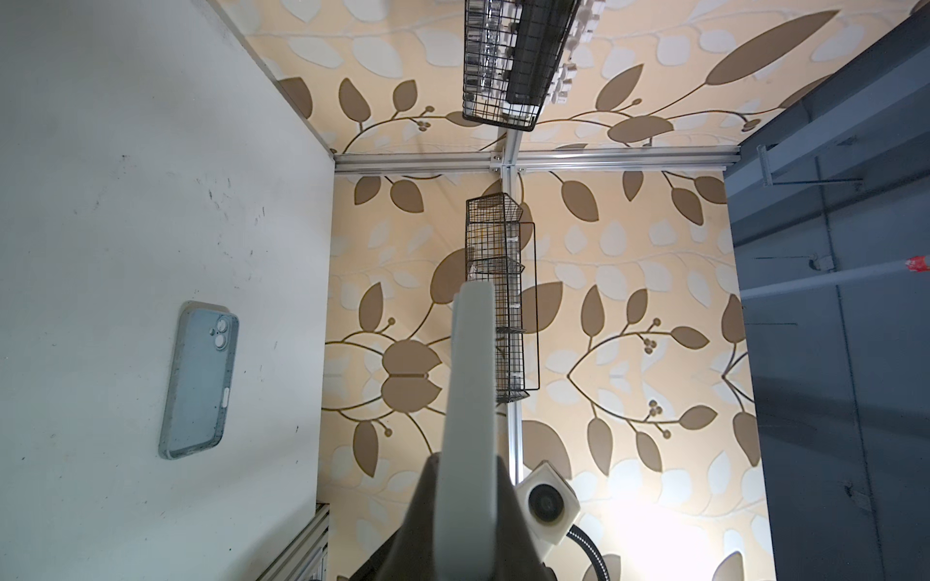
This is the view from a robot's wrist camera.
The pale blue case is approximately 75 mm in width.
